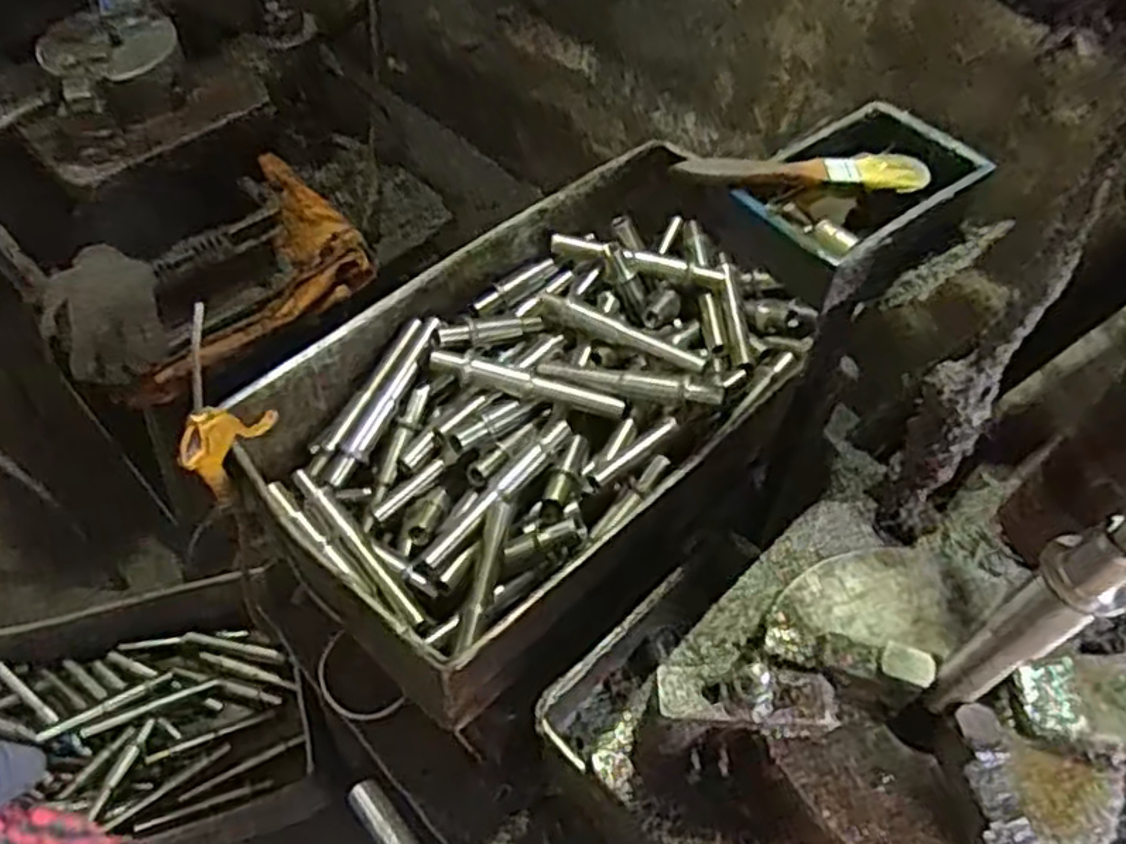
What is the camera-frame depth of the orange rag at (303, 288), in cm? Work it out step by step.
Opposite edges: (280, 158), (130, 405)
Actual span across the line of sight ≈ 40.4 cm
Span in pixels = √((280 − 130)² + (405 − 158)²) = 289 px
Focal length ≈ 880 px
Distance = focal length × actual span ÷ span in pixels = 880 × 40.4 ÷ 289 = 123.0 cm
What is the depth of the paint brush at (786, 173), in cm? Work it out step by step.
Opposite edges: (675, 167), (931, 175)
Actual span across the line of sight ≈ 16.2 cm
Span in pixels = √((931 − 675)² + (175 − 167)²) = 256 px
Distance = focal length × actual span ÷ span in pixels = 880 × 16.2 ÷ 256 = 55.7 cm
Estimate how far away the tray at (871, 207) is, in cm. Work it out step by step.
Opposite edges: (732, 194), (993, 164)
Actual span across the line of sight ≈ 17.2 cm
Span in pixels = √((993 − 732)² + (194 − 164)²) = 263 px
Distance = focal length × actual span ÷ span in pixels = 880 × 17.2 ÷ 263 = 57.6 cm
